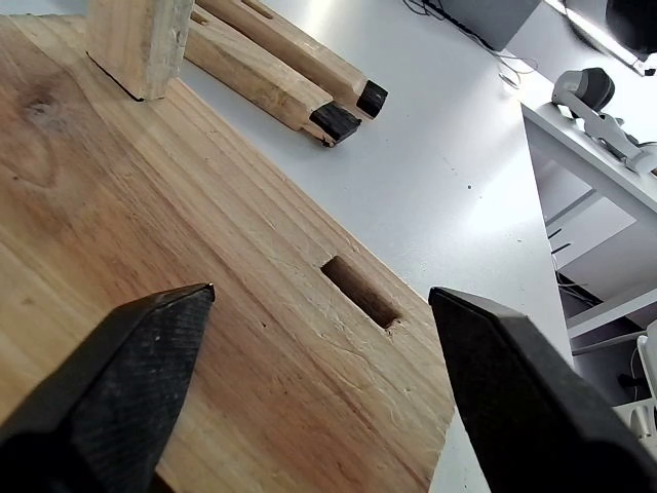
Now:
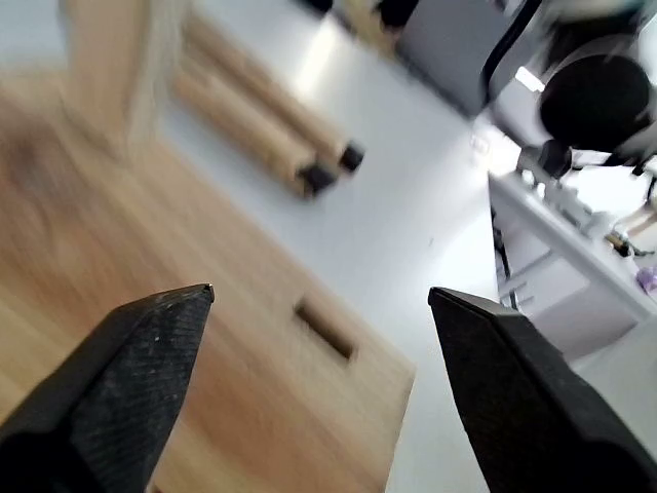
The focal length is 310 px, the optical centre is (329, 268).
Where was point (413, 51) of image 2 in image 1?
out of view
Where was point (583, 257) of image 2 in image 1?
[630, 194]
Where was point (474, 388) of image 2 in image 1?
on the gripper
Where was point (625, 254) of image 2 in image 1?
out of view
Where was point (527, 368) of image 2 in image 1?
on the gripper
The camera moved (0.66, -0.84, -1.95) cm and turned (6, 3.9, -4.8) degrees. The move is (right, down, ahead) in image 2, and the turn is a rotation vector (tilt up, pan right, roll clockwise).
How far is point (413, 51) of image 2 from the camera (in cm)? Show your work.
Same point in image 1: out of view, so can't triangulate
Depth by eye ≈ 90.0 cm
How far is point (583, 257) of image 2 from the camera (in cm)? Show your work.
Same point in image 1: (630, 194)
Lens distortion: small
Without the rotation = (630, 194) rotated by (-6, -3.9, 4.8) degrees = (591, 253)
Shift in x = 591 - 583 = 8 px, too small to triangulate
Depth by eye ≈ 75.0 cm
